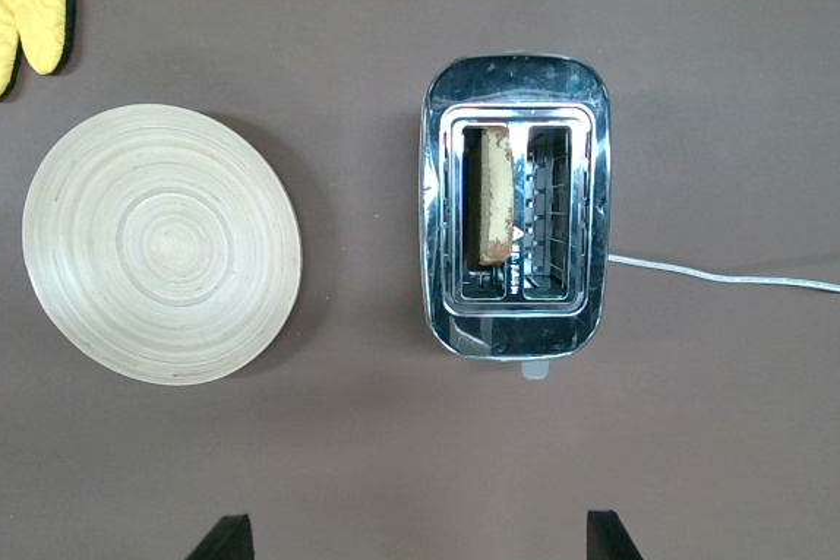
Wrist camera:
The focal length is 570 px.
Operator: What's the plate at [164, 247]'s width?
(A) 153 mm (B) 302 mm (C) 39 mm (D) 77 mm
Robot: (B) 302 mm
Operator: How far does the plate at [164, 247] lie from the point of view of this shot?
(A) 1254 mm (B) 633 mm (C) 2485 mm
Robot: (B) 633 mm
